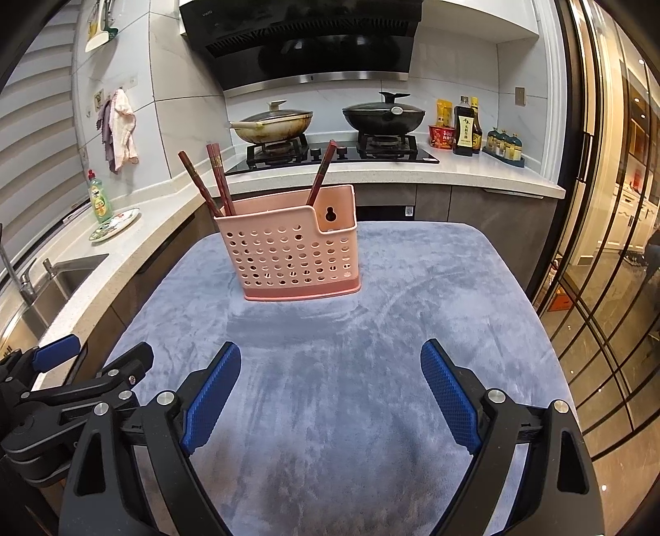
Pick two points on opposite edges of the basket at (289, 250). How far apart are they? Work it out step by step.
True size: about 16.0 cm
Edge pixels: (282, 192), (296, 300)
Size in the image = sqrt((296 - 282)^2 + (300 - 192)^2) = 109 px
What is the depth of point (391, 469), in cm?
18.3
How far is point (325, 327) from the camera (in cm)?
33.5
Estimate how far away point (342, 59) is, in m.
0.818
